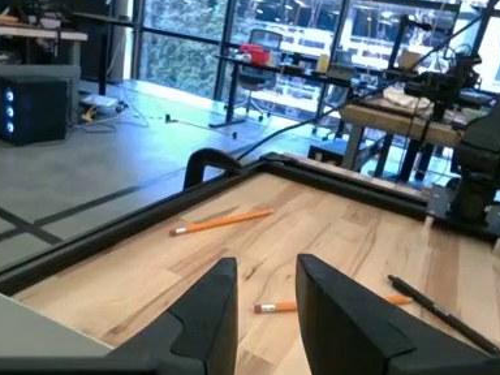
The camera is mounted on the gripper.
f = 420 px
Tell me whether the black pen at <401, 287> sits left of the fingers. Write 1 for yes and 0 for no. 0
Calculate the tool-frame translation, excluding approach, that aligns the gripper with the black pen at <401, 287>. Right 19.0 cm, down 20.1 cm.
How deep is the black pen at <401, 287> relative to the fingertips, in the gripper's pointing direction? 32.3 cm.
